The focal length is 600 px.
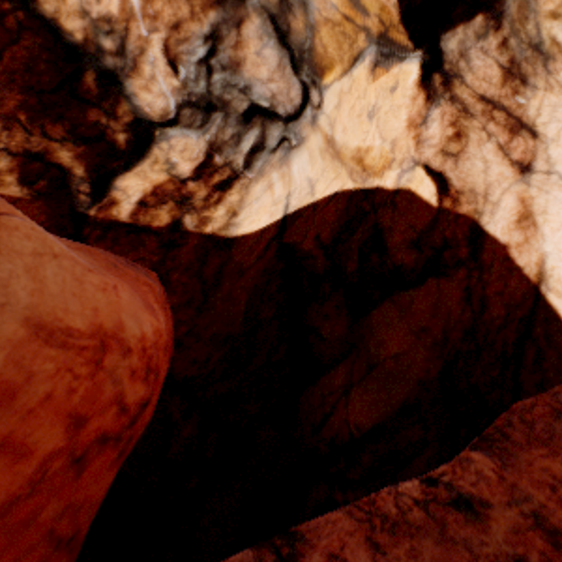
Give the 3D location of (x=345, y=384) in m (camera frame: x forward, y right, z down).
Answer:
(10.01, 1.12, 1.62)

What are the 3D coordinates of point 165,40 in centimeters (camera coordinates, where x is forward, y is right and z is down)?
(1448, -270, -585)

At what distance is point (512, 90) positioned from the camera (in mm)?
10849

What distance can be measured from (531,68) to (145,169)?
910 cm

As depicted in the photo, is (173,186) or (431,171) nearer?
(431,171)

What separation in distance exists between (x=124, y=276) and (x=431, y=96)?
671 centimetres

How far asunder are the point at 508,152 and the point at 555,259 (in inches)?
102

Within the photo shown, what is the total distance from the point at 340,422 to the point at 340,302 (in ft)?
7.75

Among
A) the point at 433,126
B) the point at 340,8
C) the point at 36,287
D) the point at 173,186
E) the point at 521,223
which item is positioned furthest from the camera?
the point at 173,186

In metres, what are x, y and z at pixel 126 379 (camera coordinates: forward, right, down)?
(6.73, -1.50, 0.94)

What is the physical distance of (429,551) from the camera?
541cm

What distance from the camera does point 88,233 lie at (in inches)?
530

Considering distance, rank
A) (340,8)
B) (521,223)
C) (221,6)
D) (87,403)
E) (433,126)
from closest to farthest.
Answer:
(87,403) → (521,223) → (433,126) → (340,8) → (221,6)

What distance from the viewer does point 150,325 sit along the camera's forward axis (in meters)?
7.27

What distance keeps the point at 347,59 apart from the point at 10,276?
9110 mm

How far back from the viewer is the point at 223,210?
14.4 m

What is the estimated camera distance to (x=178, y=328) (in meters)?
12.5

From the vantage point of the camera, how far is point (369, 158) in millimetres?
11515

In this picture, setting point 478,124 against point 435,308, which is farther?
point 478,124

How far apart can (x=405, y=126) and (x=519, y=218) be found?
2.90 m

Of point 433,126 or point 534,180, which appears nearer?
point 534,180

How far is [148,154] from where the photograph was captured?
15010 mm

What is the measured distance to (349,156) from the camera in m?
12.1
